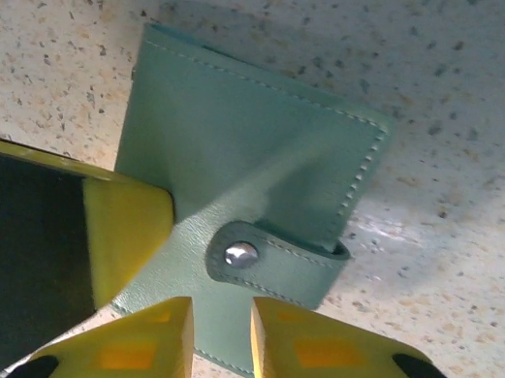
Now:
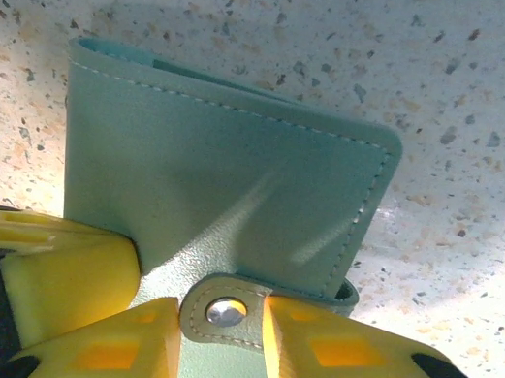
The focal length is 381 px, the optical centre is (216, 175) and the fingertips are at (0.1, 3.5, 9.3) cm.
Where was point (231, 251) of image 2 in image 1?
[250, 204]
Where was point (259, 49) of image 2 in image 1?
[286, 44]
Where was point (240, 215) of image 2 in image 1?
[261, 174]
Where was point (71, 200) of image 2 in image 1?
[123, 155]
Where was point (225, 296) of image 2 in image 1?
[242, 240]
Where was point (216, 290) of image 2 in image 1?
[235, 235]
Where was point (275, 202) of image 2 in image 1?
[290, 165]
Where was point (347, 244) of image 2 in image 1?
[344, 206]
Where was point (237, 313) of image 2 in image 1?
[250, 256]
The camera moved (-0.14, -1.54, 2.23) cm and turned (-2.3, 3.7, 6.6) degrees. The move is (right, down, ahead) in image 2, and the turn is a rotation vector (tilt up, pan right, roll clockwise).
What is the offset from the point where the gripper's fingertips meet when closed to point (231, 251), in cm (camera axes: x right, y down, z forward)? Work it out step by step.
Same point in image 1: (250, 204)
Lens distortion: small
Corrected for the turn = (250, 204) rotated by (2.3, -3.7, -6.6) degrees = (228, 186)
Disparity in y = 186 − 251 = -65 px
Pixels from centre = 186 − 175 = 11 px
Depth = (focal length × move down − pixels from centre × move ahead) ÷ disparity = (381 × (-1.54) − 11 × 2.23) ÷ (-65) = (-586.74 − 24.53) ÷ (-65) = -611.27 ÷ (-65) = 9.4 cm
Right of the camera = (x − centre x) × depth ÷ focal length = (231 − 216) × 9.4 ÷ 381 = 0.4 cm
Down from the camera = (y − centre y) × depth ÷ focal length = (251 − 175) × 9.4 ÷ 381 = 1.9 cm
Offset = (right, down, depth) − fingertips = (0.4, 1.9, 9.4) − (0.1, 3.5, 9.3) = (0.3, -1.6, 0.1) cm
Is that point where the fingertips would close? maybe
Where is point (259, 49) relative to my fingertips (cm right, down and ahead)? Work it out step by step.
Same point in image 1: (286, 44)
Lens distortion: small
Corrected for the turn = (286, 44) rotated by (2.3, -3.7, -6.6) degrees = (245, 22)
Disparity in y = 22 − 49 = -27 px
Pixels from centre = 22 − 175 = -153 px
Depth = (focal length × move down − pixels from centre × move ahead) ÷ disparity = (381 × (-1.54) − (-153) × 2.23) ÷ (-27) = (-586.74 − (-341.19)) ÷ (-27) = -245.55 ÷ (-27) = 9.1 cm
Right of the camera = (x − centre x) × depth ÷ focal length = (259 − 216) × 9.1 ÷ 381 = 1.0 cm
Down from the camera = (y − centre y) × depth ÷ focal length = (49 − 175) × 9.1 ÷ 381 = -3.0 cm
Offset = (right, down, depth) − fingertips = (1.0, -3.0, 9.1) − (0.1, 3.5, 9.3) = (0.9, -6.5, -0.2) cm
Is that point where the fingertips would close? no
